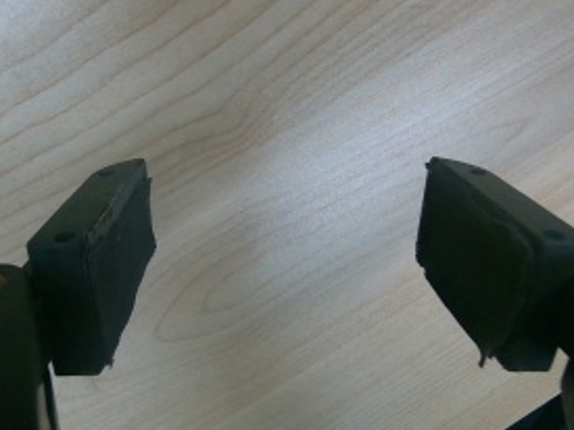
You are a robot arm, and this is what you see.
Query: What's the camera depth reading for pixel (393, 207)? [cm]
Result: 18.9 cm.
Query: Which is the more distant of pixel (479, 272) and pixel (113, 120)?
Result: Pixel (113, 120).
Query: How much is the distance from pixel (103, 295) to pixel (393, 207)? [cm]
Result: 13.6 cm.
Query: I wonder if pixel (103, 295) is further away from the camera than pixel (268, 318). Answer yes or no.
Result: No.
